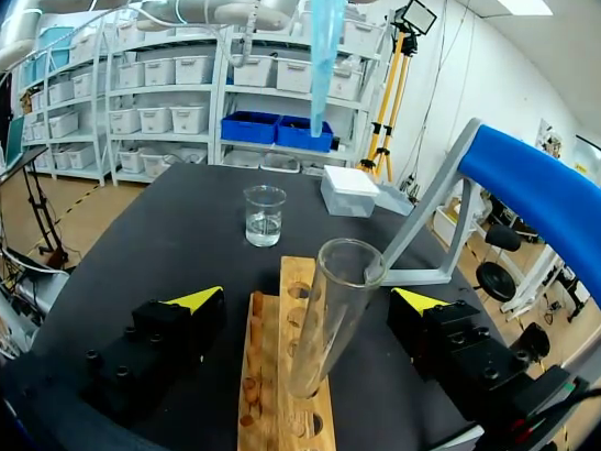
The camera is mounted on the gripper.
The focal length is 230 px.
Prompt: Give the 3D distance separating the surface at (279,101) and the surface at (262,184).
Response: About 173.7 cm apart.

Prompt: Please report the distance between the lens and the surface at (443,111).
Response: The surface at (443,111) sits about 200.3 cm away.

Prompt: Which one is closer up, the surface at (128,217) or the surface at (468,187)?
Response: That's the surface at (468,187).

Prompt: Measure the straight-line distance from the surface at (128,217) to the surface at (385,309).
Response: Around 48.3 cm, point to point.

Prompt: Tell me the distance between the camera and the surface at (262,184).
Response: Close to 56.7 cm.

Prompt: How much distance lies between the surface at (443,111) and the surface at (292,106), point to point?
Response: Roughly 168.5 cm.

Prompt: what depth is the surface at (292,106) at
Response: About 198.2 cm.

